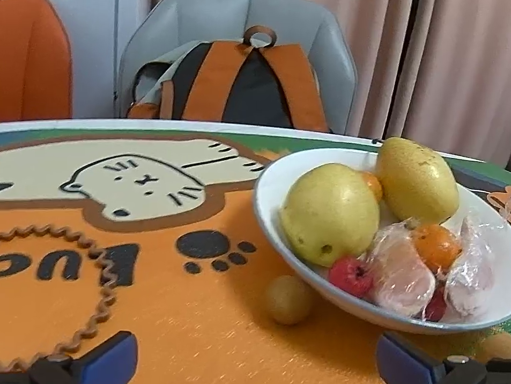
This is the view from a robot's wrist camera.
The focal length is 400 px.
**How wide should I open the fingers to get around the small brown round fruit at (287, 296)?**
Roughly 25 millimetres.

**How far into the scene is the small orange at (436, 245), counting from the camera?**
235 millimetres, roughly.

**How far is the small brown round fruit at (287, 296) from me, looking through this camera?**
Around 212 millimetres.

